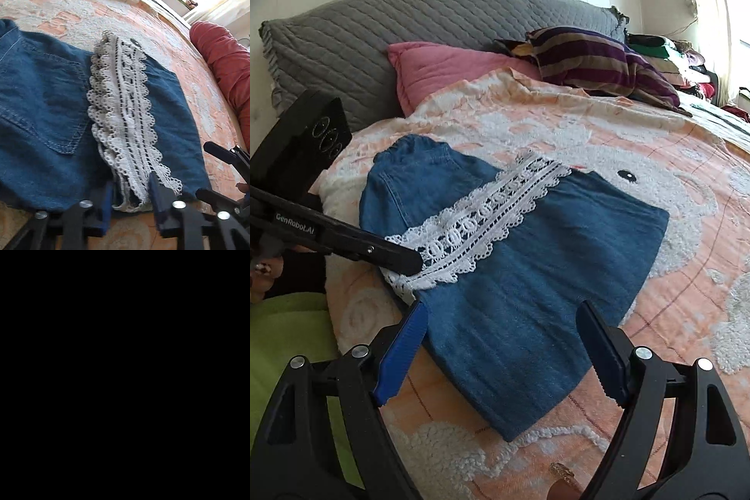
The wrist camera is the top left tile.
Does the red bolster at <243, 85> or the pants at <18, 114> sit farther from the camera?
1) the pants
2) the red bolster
2
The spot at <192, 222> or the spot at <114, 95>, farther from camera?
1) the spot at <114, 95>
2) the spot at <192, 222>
1
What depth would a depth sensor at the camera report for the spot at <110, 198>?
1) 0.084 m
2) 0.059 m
1
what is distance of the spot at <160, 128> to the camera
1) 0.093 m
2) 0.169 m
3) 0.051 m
2
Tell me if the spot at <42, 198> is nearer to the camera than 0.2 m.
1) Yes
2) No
1
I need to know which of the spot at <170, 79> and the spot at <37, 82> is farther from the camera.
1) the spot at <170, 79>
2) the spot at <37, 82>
1
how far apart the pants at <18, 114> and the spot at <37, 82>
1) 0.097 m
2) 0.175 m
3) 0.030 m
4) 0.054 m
4
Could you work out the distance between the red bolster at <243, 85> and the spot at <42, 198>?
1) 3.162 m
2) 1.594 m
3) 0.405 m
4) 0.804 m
4
